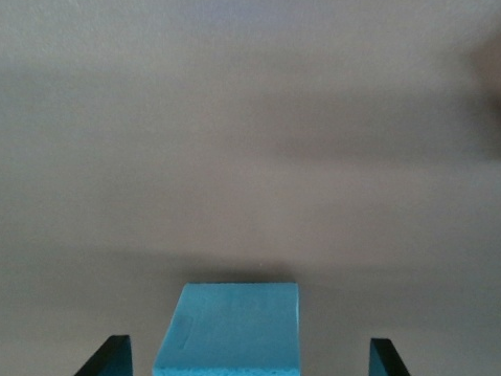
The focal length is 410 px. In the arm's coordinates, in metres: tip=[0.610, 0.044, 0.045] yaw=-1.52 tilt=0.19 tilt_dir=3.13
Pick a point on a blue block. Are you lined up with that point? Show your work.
Blue block: at (231, 366)
Spot straight below the gripper: (254, 347)
Error right in the picture ≈ -0.008 m
Error up in the picture ≈ 0.000 m
Picture right, in the arm's axes = (cos(yaw), sin(yaw)) = (cos(-1.52), sin(-1.52)) = (0.051, -0.999)
Picture up, in the arm's axes = (-sin(yaw), cos(yaw)) = (0.999, 0.051)
Move = error right * picture right + error up * picture up = -0.008 * (0.051, -0.999) + 0.000 * (0.999, 0.051) = (0.000, 0.008) m
Goal = tip + move = (0.610, 0.044) + (0.000, 0.008) = (0.610, 0.052) m
Distance to move = sqrt(0.000^2 + 0.008^2) = 0.008 m
Lined up (within 0.02 m)? 0.008 < 0.02, so yes
